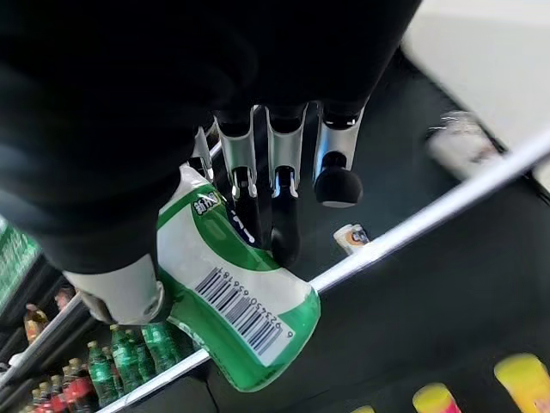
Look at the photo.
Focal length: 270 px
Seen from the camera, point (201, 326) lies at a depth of 11.1 centimeters.
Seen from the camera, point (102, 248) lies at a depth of 7.1 centimeters.
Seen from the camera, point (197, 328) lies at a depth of 11.2 centimeters.
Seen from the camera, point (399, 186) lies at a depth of 63.2 centimeters.
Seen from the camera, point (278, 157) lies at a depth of 14.8 centimeters.
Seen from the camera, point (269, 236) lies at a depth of 14.6 centimeters.
